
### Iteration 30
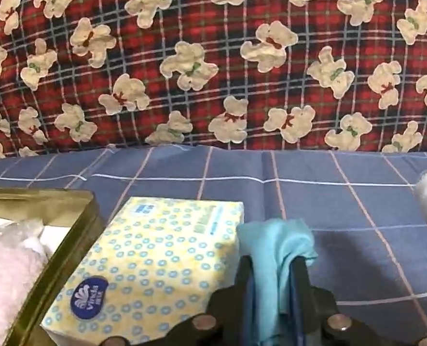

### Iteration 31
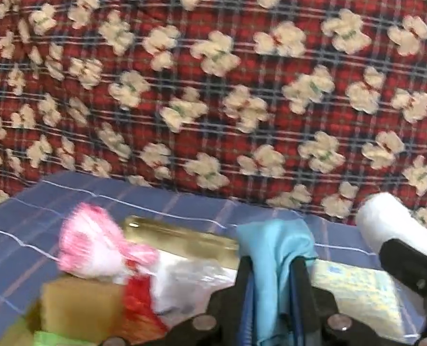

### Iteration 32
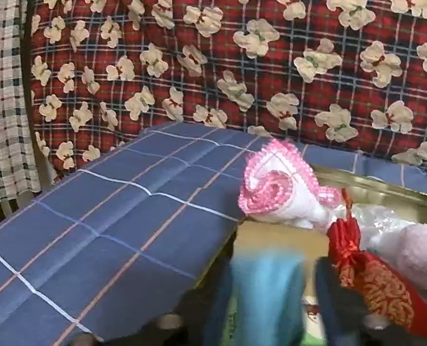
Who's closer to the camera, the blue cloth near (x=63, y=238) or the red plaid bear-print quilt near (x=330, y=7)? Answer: the blue cloth
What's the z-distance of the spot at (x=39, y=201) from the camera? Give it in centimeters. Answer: approx. 32.6 cm
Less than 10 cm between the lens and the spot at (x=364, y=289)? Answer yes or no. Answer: no
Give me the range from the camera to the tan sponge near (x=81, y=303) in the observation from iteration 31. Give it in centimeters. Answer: approx. 18.8 cm
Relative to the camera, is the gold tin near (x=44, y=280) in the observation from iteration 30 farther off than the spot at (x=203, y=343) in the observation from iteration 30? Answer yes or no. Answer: yes
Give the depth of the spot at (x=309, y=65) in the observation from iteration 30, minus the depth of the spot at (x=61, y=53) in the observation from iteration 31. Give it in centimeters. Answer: -11.7 cm
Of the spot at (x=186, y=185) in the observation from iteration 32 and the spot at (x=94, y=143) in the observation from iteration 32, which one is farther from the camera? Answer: the spot at (x=94, y=143) in the observation from iteration 32
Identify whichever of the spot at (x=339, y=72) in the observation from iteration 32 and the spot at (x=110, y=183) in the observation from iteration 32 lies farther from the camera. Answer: the spot at (x=339, y=72) in the observation from iteration 32
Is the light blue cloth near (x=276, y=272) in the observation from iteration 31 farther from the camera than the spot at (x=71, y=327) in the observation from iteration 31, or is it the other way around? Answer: the spot at (x=71, y=327) in the observation from iteration 31
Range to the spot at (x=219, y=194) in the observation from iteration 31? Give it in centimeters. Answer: approx. 53.1 cm
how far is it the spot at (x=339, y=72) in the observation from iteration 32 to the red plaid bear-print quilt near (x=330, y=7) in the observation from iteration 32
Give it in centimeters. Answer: approx. 11.0 cm
